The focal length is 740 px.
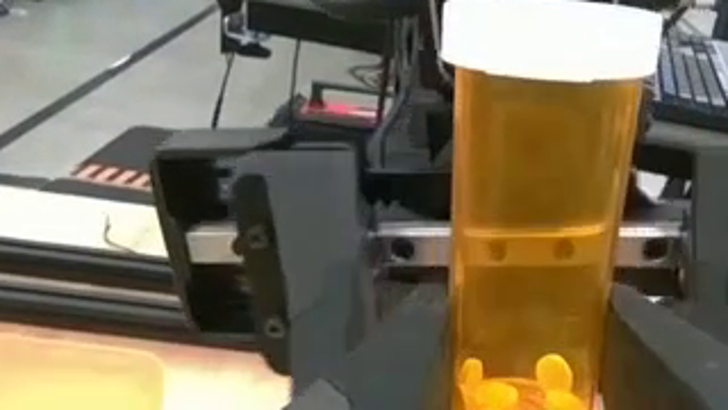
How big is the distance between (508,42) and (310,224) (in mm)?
89

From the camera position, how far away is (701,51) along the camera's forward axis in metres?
1.031

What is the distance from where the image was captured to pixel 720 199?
14.0cm

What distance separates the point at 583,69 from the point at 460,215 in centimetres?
2.4

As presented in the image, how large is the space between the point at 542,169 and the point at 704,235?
7.5 cm

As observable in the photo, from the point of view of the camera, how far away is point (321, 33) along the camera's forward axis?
90.9cm

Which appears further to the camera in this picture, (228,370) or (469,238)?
(228,370)

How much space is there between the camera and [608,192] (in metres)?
0.084

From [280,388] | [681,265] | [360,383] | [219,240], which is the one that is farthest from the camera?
[280,388]

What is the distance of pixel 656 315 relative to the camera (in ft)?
0.295

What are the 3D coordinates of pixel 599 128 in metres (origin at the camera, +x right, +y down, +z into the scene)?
(0.026, -0.008, 0.079)

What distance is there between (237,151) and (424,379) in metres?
0.116

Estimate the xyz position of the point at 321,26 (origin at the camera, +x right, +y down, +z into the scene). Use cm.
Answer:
(-4.8, -21.6, 90.0)

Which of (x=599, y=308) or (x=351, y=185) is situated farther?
(x=351, y=185)

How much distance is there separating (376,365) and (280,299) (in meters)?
0.091

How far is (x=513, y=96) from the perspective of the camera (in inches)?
3.10

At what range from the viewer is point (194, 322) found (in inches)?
7.83

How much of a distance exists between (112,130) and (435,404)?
297.7 cm

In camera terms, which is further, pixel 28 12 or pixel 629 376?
pixel 28 12

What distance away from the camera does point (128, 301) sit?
51.7 cm

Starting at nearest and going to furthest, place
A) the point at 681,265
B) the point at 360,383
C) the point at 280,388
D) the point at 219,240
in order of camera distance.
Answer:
the point at 360,383 < the point at 681,265 < the point at 219,240 < the point at 280,388

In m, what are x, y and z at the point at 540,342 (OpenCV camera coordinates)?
(0.022, 0.017, 0.092)

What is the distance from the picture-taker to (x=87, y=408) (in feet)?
1.350
